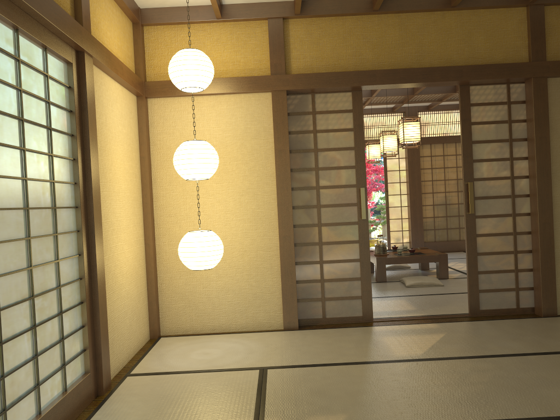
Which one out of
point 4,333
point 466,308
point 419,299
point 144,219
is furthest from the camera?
point 419,299

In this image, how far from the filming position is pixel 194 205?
4.55 metres

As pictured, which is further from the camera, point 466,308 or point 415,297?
point 415,297

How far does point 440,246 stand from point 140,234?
7177mm

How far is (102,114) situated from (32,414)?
2.05 meters

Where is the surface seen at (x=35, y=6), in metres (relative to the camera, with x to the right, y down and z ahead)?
(-1.24, -1.03, 2.46)

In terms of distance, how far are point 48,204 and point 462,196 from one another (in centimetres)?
880

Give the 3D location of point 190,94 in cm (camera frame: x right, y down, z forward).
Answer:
(-83, -106, 448)

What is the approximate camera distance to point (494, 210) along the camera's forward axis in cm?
469

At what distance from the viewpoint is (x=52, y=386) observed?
261cm

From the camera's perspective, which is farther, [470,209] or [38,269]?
[470,209]

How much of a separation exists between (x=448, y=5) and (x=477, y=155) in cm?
142

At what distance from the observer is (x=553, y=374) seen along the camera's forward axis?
10.1ft

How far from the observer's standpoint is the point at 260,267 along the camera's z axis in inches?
180

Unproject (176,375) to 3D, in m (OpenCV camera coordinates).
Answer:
(-0.73, 1.17, 3.42)

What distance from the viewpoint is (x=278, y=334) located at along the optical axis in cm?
437

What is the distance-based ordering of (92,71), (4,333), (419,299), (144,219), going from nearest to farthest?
(4,333) → (92,71) → (144,219) → (419,299)

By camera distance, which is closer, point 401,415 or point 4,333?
point 4,333

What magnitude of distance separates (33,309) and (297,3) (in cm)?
321

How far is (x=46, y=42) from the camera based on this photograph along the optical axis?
2683mm

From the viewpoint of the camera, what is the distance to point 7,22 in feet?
7.69

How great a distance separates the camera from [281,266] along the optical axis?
14.8 feet

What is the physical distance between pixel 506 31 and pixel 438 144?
18.0 feet
